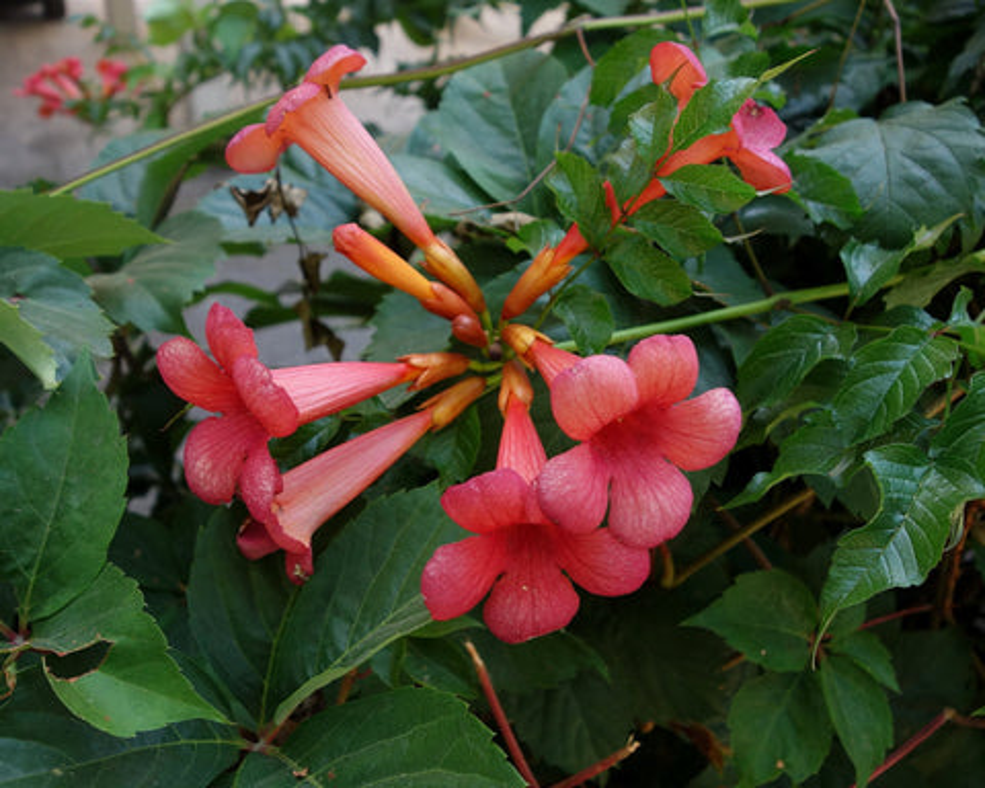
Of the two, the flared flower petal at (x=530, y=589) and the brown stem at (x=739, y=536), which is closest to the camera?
flared flower petal
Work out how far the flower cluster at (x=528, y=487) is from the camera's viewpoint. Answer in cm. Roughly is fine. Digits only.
26
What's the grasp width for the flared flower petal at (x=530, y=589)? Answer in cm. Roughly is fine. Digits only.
2
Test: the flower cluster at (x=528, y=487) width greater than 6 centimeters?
Yes.
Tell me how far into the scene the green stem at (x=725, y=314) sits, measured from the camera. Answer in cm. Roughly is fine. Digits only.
31
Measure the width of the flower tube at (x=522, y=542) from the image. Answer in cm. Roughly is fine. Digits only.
4
